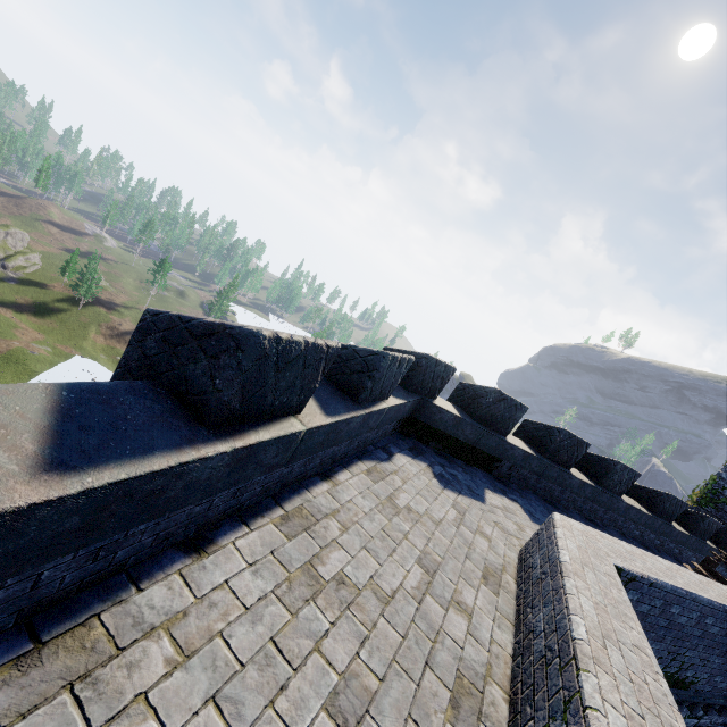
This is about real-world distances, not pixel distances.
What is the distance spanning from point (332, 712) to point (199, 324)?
3.07 m

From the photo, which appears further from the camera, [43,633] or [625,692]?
[625,692]

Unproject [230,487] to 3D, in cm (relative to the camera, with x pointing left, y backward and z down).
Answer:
(118, -322, 110)

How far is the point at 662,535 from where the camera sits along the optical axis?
13.5 meters

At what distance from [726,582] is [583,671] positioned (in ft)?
43.6

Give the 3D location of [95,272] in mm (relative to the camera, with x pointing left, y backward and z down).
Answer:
(43420, -59000, -14842)

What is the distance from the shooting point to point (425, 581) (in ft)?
14.8

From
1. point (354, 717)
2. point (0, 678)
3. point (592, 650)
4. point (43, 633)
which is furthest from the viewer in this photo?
point (592, 650)

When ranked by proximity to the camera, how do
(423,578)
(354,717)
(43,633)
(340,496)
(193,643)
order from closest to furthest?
1. (43,633)
2. (193,643)
3. (354,717)
4. (423,578)
5. (340,496)

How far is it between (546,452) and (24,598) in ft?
37.7

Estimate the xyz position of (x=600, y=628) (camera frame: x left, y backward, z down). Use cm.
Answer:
(-241, -369, 269)

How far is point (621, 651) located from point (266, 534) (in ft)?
12.0

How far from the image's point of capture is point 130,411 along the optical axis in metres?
2.57

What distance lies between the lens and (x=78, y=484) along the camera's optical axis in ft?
6.19

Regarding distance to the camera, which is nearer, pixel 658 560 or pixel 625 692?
pixel 625 692

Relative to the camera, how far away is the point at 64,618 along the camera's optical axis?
223cm

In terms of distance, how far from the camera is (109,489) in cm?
202

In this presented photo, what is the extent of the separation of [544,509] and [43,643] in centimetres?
1066

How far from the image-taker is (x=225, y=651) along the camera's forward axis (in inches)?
102

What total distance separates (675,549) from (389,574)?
16196mm

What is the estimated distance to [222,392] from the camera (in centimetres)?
282

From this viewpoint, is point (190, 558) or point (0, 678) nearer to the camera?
point (0, 678)

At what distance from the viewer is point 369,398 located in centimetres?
576
